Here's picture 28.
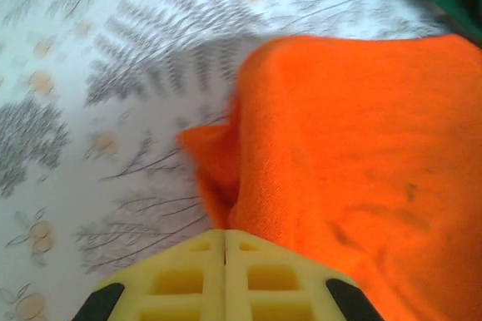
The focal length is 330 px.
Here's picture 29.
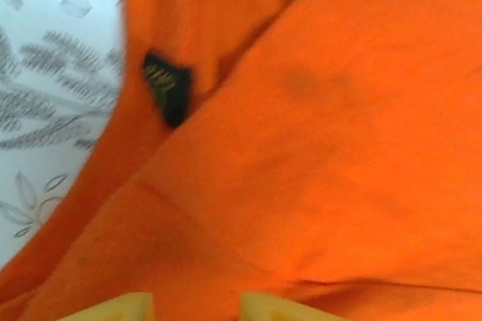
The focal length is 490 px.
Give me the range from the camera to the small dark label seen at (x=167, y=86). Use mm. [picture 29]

133 mm

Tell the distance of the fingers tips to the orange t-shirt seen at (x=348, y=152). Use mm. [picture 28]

174 mm

